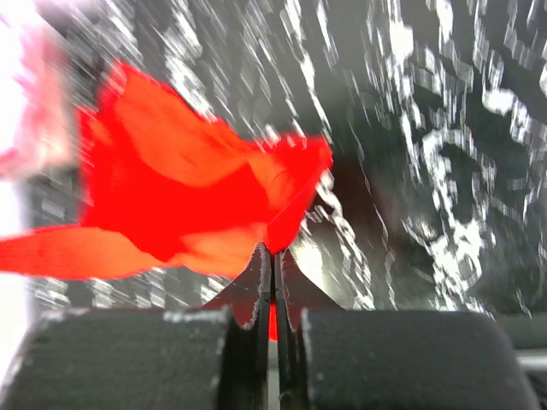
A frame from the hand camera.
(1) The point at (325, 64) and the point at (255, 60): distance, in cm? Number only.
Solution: 11.5
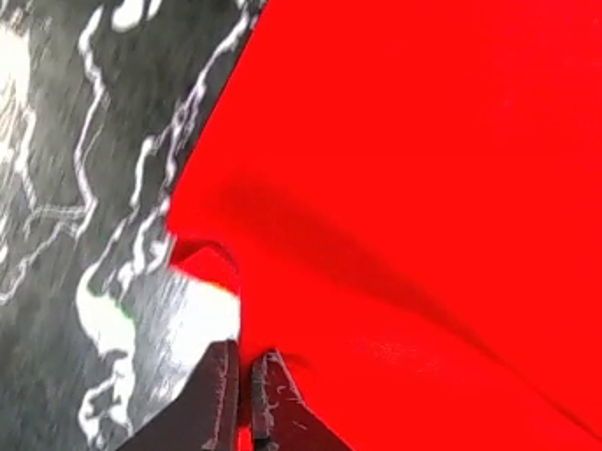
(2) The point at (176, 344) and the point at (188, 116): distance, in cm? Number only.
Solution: 8.4
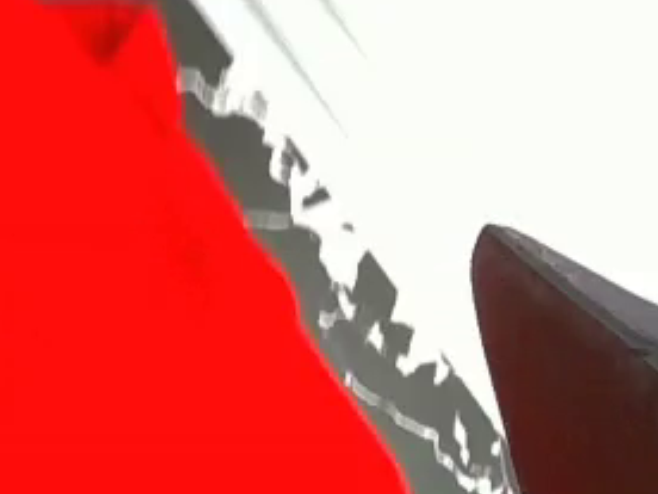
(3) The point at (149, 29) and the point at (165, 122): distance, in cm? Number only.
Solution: 2.3
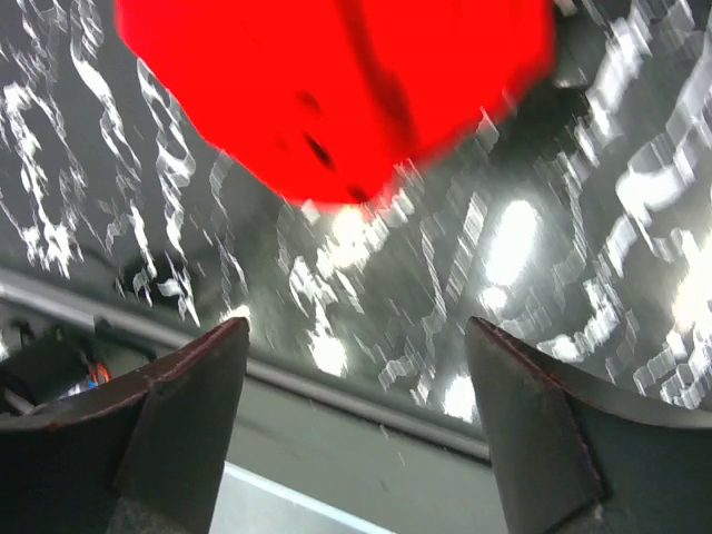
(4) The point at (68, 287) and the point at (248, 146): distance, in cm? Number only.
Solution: 27.1
